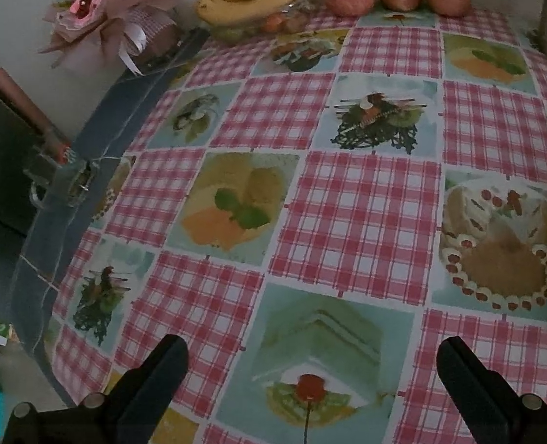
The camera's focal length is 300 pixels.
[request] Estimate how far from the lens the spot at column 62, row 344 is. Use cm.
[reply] Approximately 28.5 centimeters.
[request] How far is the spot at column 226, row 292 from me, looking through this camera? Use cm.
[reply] The camera is 24.0 centimeters from the spot at column 226, row 292.
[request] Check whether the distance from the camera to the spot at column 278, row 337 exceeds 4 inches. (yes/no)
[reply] Yes.
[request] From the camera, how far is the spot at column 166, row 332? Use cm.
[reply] Looks like 24.0 centimeters.
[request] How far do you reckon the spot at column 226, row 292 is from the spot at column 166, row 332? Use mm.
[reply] Roughly 68 millimeters in a straight line.
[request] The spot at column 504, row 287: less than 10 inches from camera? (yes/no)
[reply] Yes.
